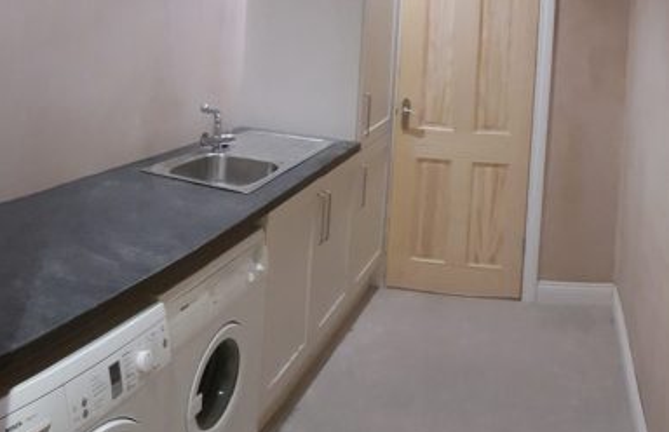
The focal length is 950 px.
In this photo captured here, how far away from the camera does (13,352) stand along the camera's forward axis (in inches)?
60.4

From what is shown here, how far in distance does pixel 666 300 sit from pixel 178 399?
1.54m

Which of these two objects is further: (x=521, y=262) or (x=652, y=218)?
(x=521, y=262)

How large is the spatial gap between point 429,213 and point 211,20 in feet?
5.83

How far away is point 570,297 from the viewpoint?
199 inches

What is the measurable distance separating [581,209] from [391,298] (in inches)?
41.6

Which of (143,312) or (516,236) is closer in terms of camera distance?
(143,312)

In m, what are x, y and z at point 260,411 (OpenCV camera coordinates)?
(-0.24, 0.63, 3.05)

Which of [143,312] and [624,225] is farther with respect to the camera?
[624,225]

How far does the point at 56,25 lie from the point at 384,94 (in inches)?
88.8

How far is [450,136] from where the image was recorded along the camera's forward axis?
4.94 metres

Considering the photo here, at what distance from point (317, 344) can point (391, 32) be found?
1.71 m

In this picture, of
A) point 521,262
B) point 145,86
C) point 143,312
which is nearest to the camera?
point 143,312

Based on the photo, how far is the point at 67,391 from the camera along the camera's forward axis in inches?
65.8

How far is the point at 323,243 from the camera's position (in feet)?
11.9

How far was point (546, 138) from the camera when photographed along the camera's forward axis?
4.91 metres

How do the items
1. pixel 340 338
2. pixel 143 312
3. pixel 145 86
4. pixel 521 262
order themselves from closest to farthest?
1. pixel 143 312
2. pixel 145 86
3. pixel 340 338
4. pixel 521 262

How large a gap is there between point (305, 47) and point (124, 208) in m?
1.70

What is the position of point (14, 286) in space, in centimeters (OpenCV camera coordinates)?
(-65, 14, 186)

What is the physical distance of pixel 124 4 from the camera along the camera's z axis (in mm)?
3031

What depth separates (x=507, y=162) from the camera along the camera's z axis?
495 cm

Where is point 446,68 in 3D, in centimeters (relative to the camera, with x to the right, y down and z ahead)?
(56, -75, 488)

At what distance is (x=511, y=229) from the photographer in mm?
5029
